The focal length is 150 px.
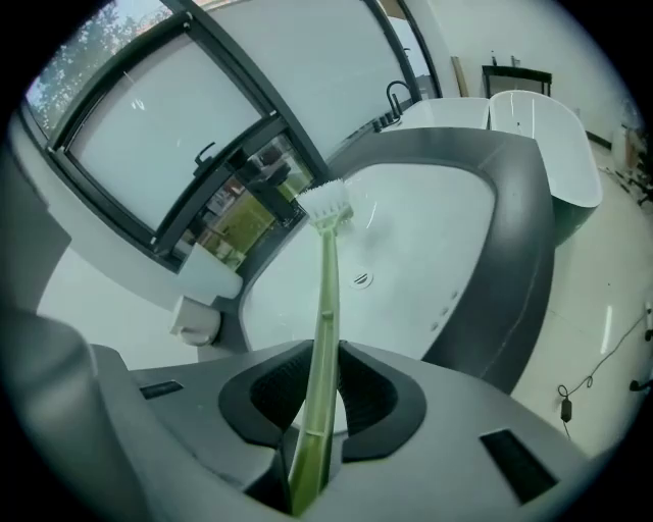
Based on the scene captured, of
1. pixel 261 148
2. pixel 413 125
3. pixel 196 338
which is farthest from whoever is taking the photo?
pixel 413 125

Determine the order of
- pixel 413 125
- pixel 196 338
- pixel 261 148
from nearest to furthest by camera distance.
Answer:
1. pixel 196 338
2. pixel 261 148
3. pixel 413 125

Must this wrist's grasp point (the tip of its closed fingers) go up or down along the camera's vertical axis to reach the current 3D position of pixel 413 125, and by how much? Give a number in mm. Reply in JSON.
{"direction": "up", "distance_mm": 1115}

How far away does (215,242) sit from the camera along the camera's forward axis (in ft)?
2.678

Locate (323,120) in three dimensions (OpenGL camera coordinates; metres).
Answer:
(0.000, 0.965, -0.864)

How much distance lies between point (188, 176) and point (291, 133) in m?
0.624

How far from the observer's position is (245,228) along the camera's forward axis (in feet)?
2.945

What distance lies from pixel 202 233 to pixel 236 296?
67.9 centimetres

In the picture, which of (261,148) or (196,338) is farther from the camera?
(261,148)

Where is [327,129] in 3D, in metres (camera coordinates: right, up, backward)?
(0.022, 0.912, -0.904)

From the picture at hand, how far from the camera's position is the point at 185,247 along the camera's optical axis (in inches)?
27.95

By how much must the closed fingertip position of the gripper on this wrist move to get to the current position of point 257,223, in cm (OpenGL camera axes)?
(-41.7, 28.1, -82.6)

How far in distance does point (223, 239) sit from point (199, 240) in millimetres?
145

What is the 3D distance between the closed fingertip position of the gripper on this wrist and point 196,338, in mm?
327

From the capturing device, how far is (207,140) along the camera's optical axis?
56.8 centimetres

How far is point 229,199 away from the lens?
0.773 meters

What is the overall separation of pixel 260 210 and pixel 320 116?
77.5 centimetres

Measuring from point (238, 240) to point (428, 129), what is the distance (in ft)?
3.429

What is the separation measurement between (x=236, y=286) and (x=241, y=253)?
2.282 feet

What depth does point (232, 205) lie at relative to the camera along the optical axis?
79.6cm

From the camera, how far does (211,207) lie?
28.72 inches

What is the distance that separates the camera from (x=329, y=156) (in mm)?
1001

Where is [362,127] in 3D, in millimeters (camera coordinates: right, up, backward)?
(322, 1092, -1037)

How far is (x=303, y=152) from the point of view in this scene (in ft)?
2.842

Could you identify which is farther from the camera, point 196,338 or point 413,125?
point 413,125
